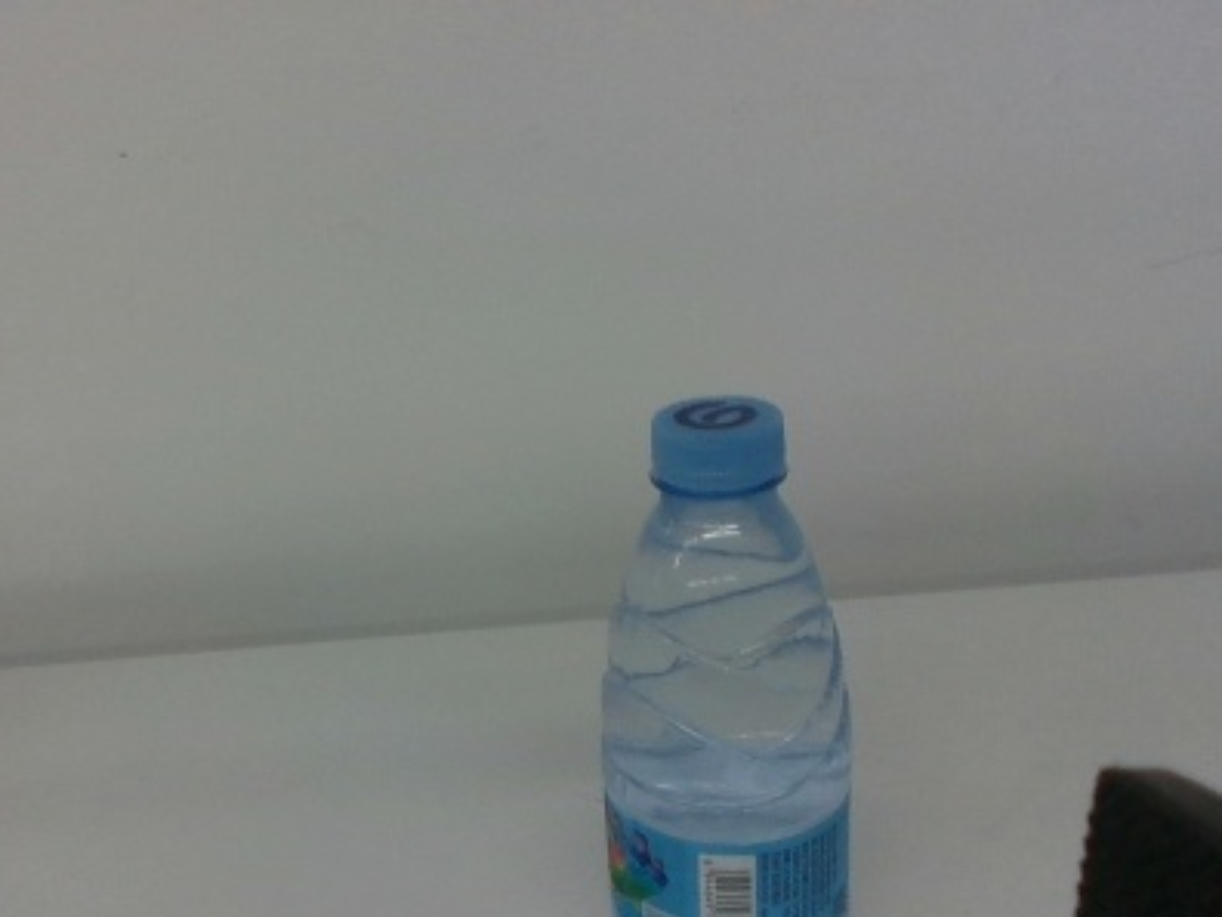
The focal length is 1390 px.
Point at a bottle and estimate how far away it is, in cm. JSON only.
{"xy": [726, 745], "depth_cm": 33.2}
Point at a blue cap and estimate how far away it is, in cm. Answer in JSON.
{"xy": [714, 433], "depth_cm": 31.2}
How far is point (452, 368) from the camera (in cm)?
61.4
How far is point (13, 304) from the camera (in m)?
0.60
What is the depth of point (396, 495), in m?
0.64
